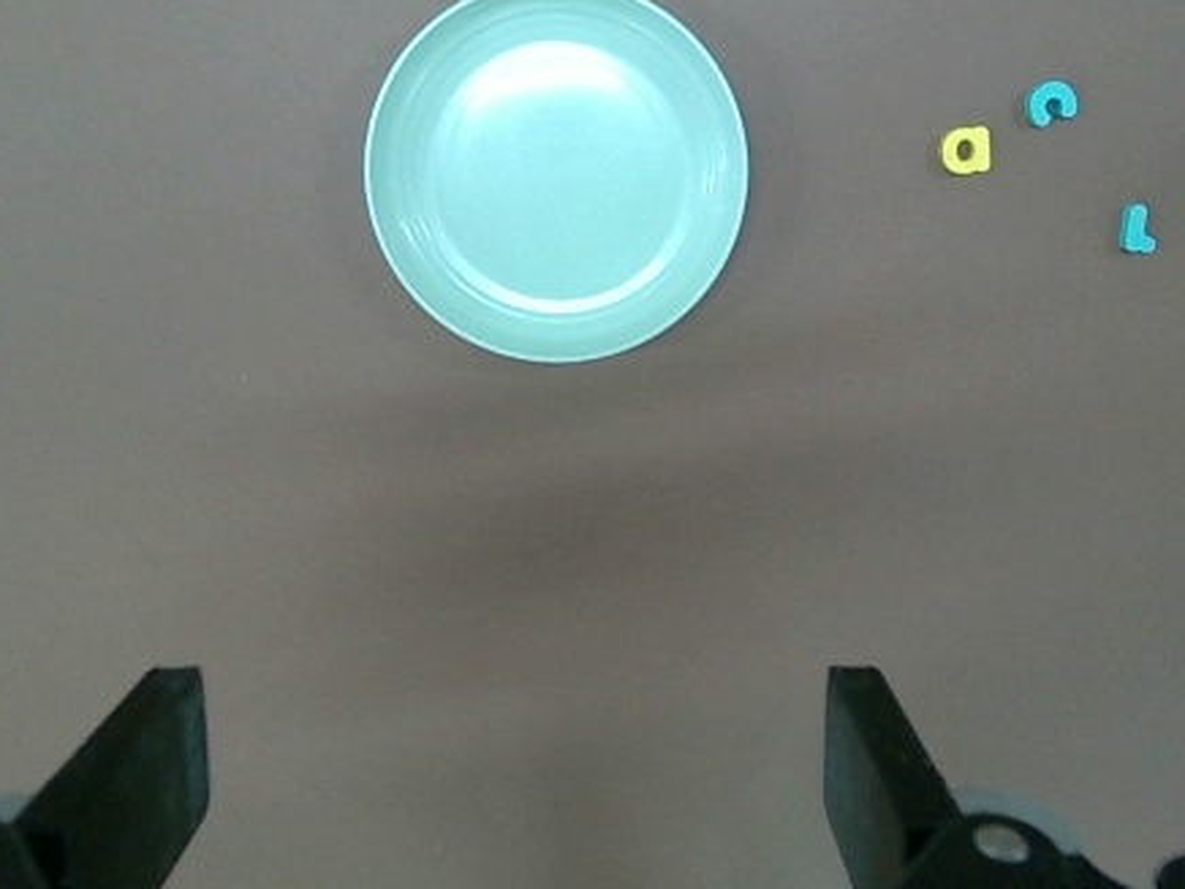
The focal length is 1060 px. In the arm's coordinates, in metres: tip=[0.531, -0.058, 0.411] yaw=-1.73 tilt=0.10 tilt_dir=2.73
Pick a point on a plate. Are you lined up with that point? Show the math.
Plate: at (555, 145)
Where the gripper would land: (584, 267)
Gap right in the image ≈ -0.014 m
Gap up in the image ≈ 0.066 m
Image right, in the arm's axes = (cos(yaw), sin(yaw)) = (cos(-1.73), sin(-1.73)) = (-0.159, -0.987)
Image up, in the arm's axes = (-sin(yaw), cos(yaw)) = (0.987, -0.159)
Move = gap right × image right + gap up × image up = -0.014 × (-0.159, -0.987) + 0.066 × (0.987, -0.159) = (0.067, 0.003) m
Target = tip + move = (0.531, -0.058) + (0.067, 0.003) = (0.598, -0.055) m
Length of the move = √(0.067² + 0.003²) = 0.067 m
Lined up (within 0.02 m)? 0.067 ≥ 0.02, so no
